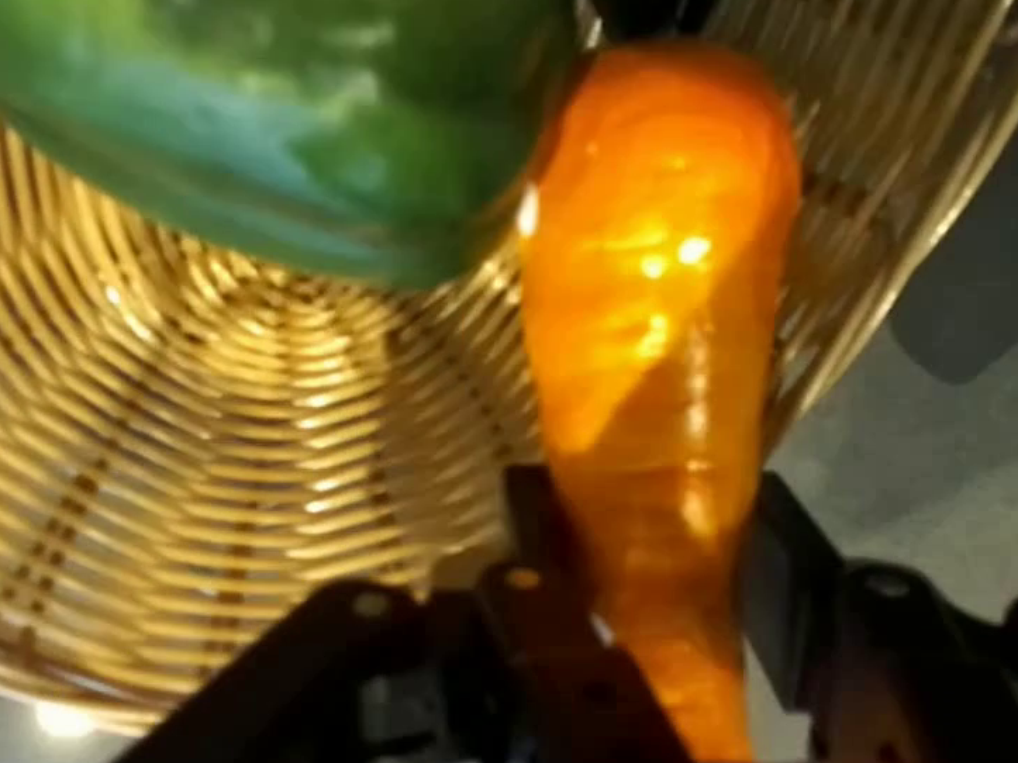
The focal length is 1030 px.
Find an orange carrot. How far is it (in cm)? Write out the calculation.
Pixel: (662, 318)
Edge pixels: (535, 388), (764, 408)
Size in pixels = sqrt((764 - 535)^2 + (408 - 388)^2) = 230 px
Physical size: about 3.2 cm
Distance = focal length * physical size / size in pixels = 1030 * 3.2 / 230 = 14.3 cm
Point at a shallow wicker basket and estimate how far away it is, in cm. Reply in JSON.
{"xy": [23, 531], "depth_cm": 16.8}
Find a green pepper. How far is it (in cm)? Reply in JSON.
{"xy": [234, 110], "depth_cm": 9.8}
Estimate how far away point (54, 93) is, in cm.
10.3
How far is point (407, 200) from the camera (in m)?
0.11
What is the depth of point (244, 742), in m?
0.10
